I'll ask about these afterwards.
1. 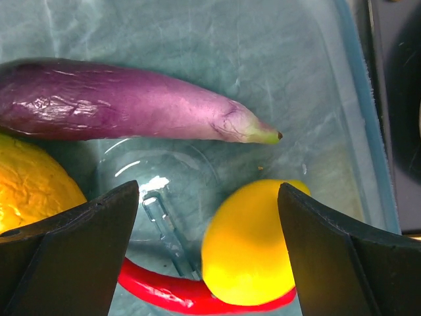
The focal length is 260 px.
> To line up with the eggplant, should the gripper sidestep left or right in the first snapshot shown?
left
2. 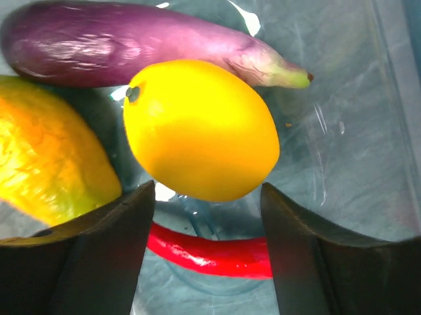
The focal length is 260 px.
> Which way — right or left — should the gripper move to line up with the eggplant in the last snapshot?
left
